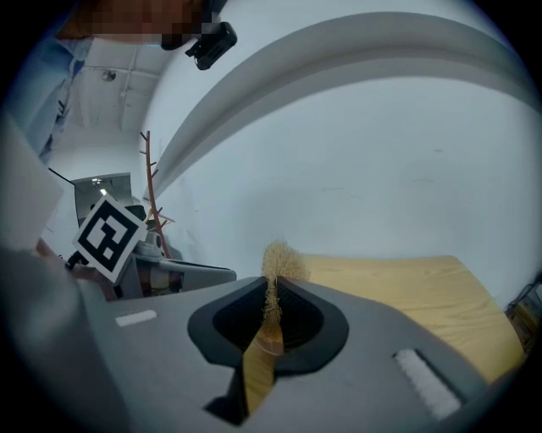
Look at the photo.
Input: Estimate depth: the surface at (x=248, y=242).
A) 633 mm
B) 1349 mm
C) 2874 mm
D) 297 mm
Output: A) 633 mm
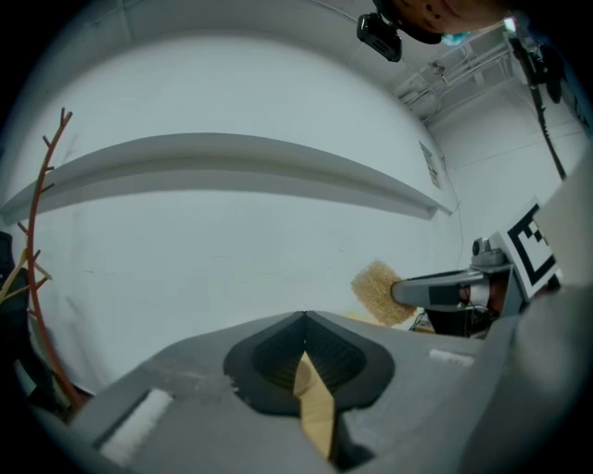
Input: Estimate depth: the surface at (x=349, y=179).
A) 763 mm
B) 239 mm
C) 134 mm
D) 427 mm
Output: A) 763 mm
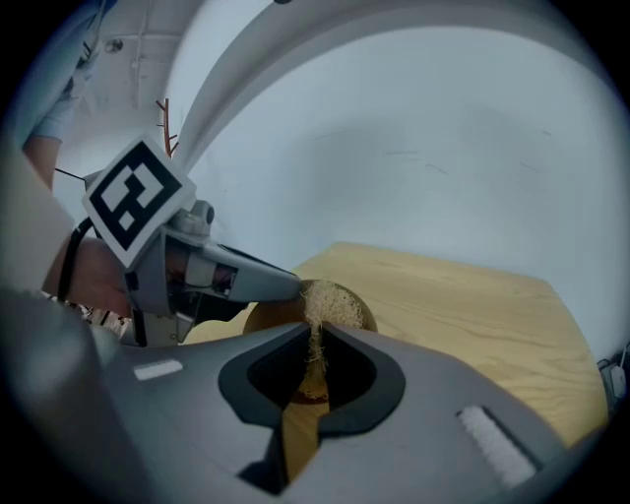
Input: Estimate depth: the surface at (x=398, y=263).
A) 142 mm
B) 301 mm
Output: B) 301 mm
